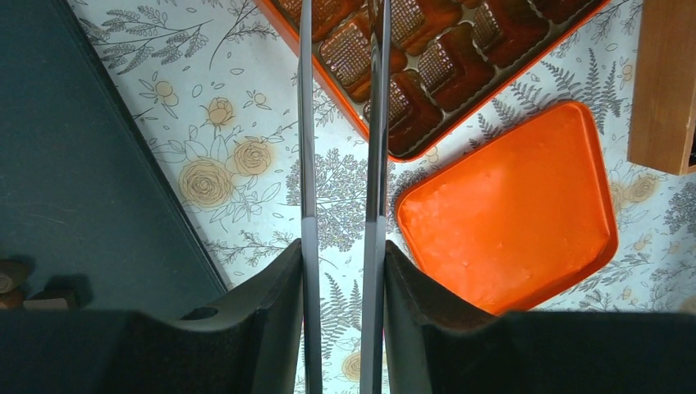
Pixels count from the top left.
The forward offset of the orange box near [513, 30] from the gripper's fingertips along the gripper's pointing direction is 17.3 cm.
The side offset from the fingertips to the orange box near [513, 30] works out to 11.9 cm right.
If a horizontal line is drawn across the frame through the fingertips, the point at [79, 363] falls below it.
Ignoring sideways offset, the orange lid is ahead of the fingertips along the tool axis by 11.3 cm.
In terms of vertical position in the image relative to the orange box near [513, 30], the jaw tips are further down.
